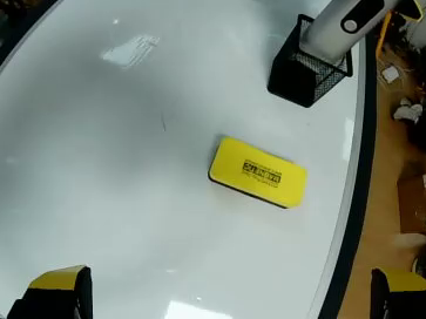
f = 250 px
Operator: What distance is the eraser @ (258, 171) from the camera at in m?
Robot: 0.269 m
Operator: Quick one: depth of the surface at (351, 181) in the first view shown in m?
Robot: 0.316 m
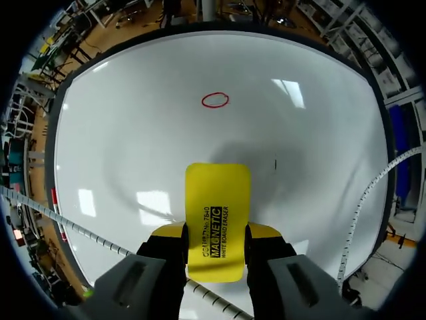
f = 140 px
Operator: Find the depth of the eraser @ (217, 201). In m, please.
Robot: 0.092 m
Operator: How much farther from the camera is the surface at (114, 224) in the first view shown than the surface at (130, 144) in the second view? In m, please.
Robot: 0.093 m
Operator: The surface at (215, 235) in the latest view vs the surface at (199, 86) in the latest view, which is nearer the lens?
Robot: the surface at (215, 235) in the latest view
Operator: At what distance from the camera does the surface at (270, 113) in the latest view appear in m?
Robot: 0.163 m
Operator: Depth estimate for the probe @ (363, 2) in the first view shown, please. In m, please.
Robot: 0.163 m
